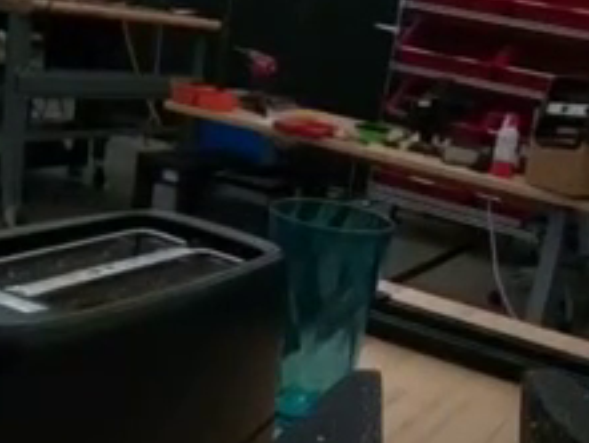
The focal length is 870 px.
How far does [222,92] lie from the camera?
339.5cm

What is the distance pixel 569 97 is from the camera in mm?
654

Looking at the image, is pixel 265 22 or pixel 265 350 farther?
pixel 265 22

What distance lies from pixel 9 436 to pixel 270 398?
18.9cm

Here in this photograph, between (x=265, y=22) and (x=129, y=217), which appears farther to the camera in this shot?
(x=265, y=22)

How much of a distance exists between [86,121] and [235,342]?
11.434ft

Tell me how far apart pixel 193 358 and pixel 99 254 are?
3.59 inches

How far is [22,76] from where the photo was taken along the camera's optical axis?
357.7 centimetres

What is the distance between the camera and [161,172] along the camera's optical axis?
3.18 metres

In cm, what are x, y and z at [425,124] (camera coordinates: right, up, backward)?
(51.1, 37.4, -334.0)

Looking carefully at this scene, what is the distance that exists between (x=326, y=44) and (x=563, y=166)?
221.3cm

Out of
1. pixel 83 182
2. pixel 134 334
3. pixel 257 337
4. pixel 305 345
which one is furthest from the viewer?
pixel 83 182

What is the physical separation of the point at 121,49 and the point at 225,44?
1.813ft

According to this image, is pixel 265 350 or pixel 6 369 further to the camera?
pixel 265 350

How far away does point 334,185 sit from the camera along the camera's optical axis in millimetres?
3227

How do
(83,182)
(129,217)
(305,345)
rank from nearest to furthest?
(129,217) → (305,345) → (83,182)

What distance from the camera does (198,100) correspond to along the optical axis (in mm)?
3240

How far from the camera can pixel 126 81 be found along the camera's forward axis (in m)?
3.75

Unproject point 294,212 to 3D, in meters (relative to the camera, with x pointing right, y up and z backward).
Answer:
(0.001, 0.006, -0.645)

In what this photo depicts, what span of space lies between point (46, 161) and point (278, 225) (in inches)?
137.12

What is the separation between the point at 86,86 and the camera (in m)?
3.68

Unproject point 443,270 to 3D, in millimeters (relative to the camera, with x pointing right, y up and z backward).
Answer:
(700, -232, -3981)

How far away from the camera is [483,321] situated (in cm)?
91.9
